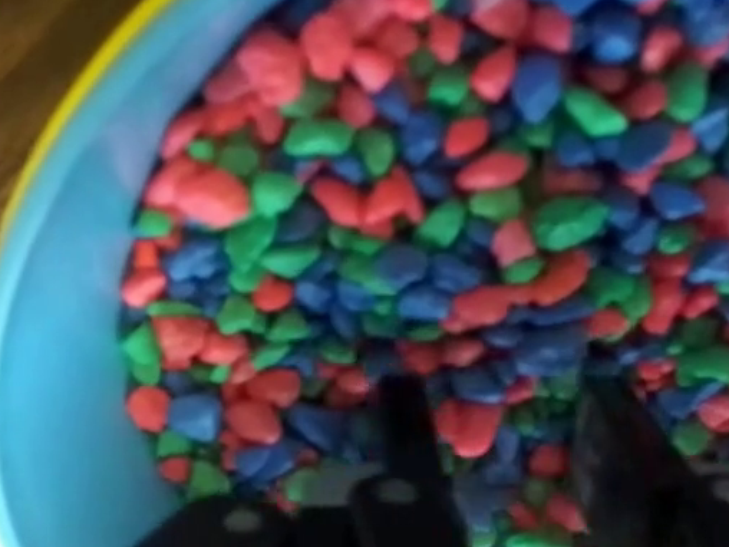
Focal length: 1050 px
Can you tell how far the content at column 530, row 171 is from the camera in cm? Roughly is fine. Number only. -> 15
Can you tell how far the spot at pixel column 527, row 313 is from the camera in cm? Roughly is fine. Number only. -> 16
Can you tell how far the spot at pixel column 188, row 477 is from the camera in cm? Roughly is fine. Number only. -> 18
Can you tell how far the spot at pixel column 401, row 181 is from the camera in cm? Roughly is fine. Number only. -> 15
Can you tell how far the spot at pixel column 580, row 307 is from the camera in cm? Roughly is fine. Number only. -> 16
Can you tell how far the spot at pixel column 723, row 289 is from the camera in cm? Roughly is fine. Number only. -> 16
